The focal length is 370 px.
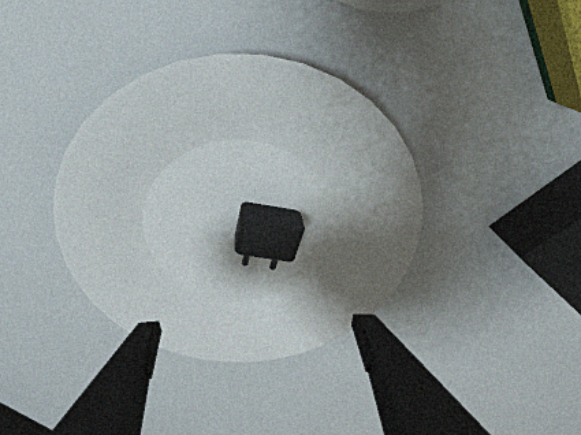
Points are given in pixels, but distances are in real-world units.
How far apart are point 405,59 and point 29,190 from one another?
23.1 cm

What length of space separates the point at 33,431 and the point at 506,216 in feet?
1.664

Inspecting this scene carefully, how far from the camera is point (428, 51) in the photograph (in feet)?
0.678

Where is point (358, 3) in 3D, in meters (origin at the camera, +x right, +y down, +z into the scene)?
(0.025, -0.081, 0.155)

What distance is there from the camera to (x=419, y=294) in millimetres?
299

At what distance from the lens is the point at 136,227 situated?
23.2cm

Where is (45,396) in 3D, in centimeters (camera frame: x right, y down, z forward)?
(-24.1, 17.6, 32.4)

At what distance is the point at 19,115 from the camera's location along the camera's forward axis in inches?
7.59

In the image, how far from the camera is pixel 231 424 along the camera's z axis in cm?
37.6

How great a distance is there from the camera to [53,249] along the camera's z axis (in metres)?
0.240

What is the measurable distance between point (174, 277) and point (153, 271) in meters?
0.015

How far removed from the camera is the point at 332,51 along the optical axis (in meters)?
0.200

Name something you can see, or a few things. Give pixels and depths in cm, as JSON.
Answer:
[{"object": "charger", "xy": [268, 233], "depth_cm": 21.8}, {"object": "plate", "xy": [192, 185], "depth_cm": 22.4}]

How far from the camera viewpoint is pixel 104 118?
178 mm
